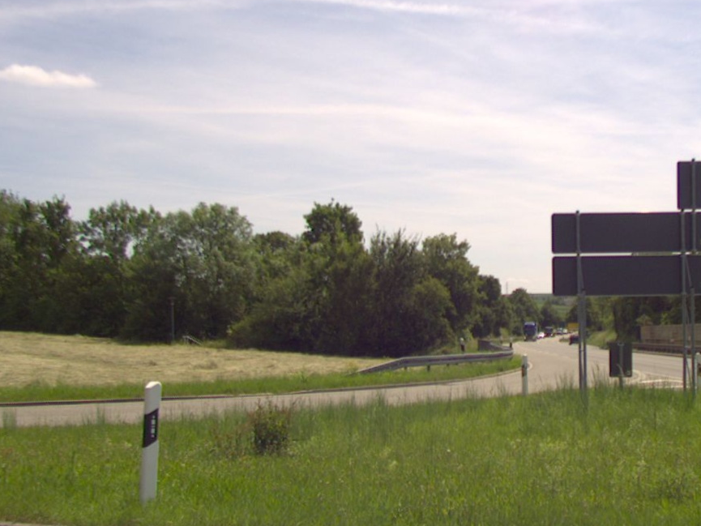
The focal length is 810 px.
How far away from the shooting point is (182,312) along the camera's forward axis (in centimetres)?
5879

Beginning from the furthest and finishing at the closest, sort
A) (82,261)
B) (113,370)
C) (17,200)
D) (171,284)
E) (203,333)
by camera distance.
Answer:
(17,200), (82,261), (171,284), (203,333), (113,370)

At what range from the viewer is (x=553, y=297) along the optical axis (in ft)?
49.0

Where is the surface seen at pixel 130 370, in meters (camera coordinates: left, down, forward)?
(8.90, 4.32, 33.94)

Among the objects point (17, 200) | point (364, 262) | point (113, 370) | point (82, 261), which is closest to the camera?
point (113, 370)

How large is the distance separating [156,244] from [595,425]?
192 ft

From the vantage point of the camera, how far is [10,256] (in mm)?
68060

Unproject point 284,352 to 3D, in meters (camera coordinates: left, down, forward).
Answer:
(3.97, 5.44, 50.43)

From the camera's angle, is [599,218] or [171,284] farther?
[171,284]

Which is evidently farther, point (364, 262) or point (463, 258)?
point (463, 258)

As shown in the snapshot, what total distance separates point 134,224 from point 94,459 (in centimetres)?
5857

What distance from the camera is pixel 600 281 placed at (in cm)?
1490

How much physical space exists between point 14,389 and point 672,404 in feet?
63.7

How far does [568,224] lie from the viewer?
49.4 ft

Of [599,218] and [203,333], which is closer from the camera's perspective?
[599,218]

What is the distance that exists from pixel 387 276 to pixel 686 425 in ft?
125

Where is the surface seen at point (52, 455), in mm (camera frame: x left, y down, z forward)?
(3446, 2195, 9719)

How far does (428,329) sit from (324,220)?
2845 centimetres

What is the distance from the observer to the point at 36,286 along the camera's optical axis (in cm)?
6797

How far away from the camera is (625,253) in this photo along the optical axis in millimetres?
14883

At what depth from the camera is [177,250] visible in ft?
195

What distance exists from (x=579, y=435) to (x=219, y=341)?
49.0 meters

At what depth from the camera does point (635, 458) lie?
805 cm
